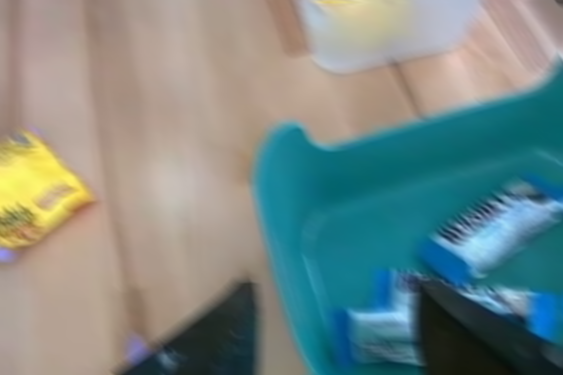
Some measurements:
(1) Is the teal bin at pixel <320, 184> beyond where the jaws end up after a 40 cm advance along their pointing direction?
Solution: No
